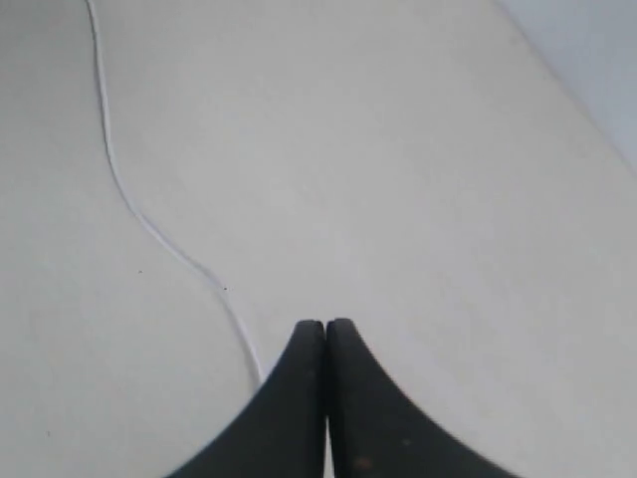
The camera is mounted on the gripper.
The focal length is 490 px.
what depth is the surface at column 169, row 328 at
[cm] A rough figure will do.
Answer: 21 cm.
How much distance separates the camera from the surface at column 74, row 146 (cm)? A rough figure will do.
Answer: 21 cm.
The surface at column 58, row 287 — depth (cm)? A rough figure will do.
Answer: 20 cm.
